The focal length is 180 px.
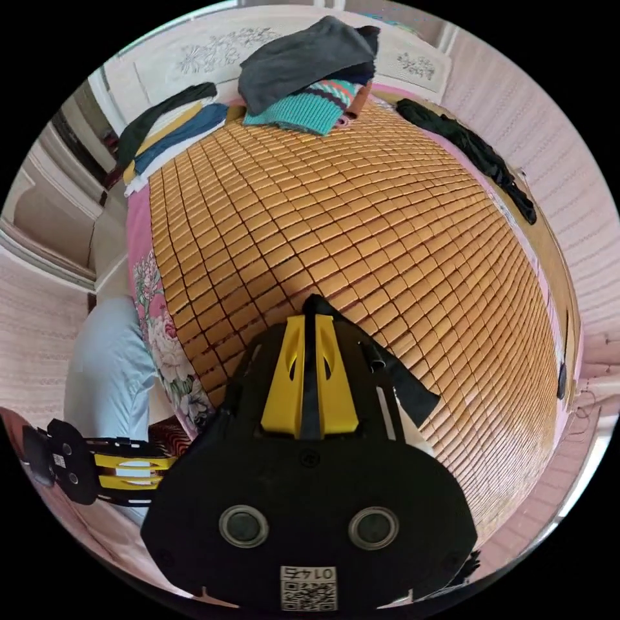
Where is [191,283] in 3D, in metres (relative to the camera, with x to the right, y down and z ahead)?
(-0.171, -0.045, 0.225)

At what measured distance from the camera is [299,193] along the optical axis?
0.840 ft

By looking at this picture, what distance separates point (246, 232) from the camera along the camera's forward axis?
0.24 metres

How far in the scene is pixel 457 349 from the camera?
22.8 cm

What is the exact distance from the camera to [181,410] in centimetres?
20.4

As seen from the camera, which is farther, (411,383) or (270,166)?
(270,166)

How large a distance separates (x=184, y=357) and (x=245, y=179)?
12.16 inches

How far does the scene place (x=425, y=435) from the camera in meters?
0.20

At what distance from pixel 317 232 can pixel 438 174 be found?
0.38 metres

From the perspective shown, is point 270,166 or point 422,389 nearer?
point 422,389

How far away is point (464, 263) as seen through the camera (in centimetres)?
25.3

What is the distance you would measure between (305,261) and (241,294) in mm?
93

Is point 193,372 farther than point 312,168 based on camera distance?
No

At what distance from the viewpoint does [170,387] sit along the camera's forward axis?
20.9 cm

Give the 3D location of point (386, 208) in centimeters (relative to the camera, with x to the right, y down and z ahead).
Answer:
(12.7, -17.6, 25.8)

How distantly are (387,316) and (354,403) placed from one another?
189 millimetres

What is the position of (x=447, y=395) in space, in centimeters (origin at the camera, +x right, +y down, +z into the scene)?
(21.0, 12.4, 21.6)

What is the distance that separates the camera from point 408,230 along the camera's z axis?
0.25 m

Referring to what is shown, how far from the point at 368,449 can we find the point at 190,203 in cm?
39.8

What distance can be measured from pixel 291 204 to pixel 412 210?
0.21 metres

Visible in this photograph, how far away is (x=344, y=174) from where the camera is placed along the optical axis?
0.884 ft
